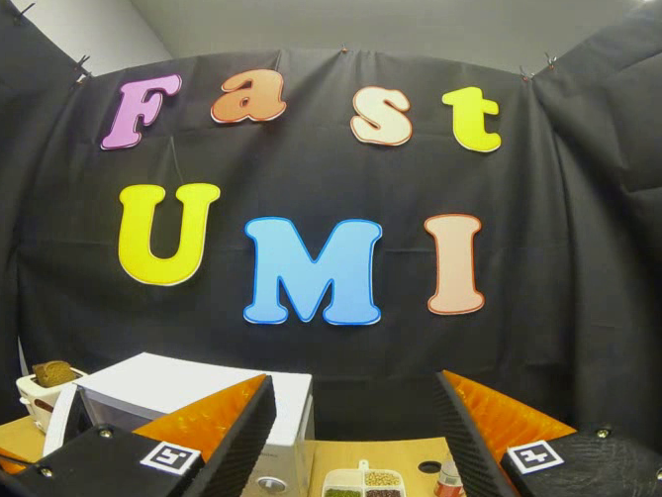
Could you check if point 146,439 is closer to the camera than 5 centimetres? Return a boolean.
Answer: false
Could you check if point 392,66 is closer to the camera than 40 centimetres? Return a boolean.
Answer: false
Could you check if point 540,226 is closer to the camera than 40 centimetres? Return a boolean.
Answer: false
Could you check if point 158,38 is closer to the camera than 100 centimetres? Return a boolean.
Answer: false
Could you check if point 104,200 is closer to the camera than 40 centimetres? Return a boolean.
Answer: false
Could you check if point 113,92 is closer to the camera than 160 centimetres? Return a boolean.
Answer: true
